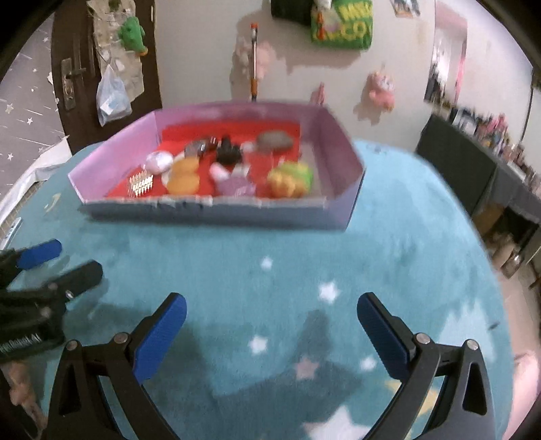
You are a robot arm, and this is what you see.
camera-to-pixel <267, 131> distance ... 29.0 cm
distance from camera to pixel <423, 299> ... 13.6 cm
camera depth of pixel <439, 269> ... 15.5 cm
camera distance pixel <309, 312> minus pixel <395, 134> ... -94.0 cm
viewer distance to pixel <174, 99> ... 107.1 cm
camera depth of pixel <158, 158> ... 24.1 cm
